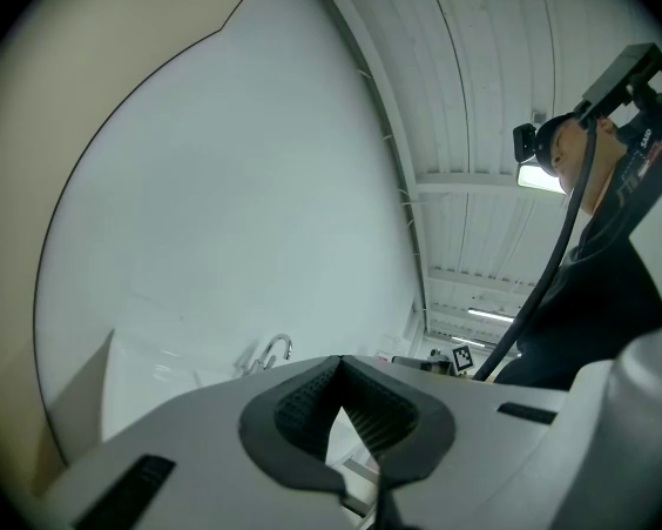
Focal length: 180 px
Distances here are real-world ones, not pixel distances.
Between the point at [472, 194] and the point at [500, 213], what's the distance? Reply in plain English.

Just about 1.4 feet.

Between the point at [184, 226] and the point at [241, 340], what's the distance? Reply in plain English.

Just about 1.6 feet.

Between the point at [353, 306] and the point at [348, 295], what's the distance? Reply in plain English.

Just about 0.5 feet.

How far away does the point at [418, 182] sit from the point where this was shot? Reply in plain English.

About 5.4 feet.

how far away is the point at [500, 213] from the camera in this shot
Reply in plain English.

It's about 5.0 feet away.

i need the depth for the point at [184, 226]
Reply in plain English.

1.5 feet.

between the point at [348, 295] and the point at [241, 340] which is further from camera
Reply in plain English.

It's the point at [348, 295].

